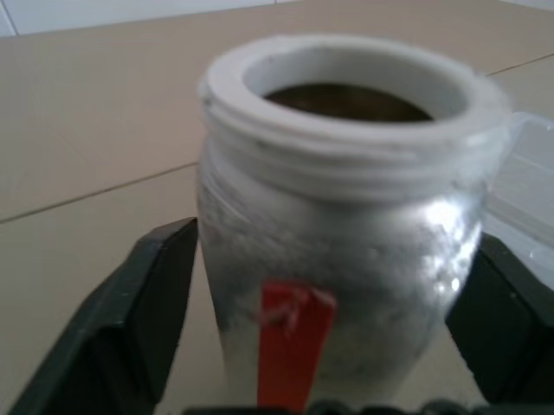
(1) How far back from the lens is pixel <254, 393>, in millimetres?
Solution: 73 millimetres.
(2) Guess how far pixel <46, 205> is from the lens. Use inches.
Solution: 7.9 inches.
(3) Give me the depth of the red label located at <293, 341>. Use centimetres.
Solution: 5.4 centimetres.
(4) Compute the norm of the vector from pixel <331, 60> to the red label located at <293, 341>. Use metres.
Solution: 0.053 metres.
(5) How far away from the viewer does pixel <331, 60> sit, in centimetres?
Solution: 6.7 centimetres.
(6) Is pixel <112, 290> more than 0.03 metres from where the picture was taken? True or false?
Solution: True.
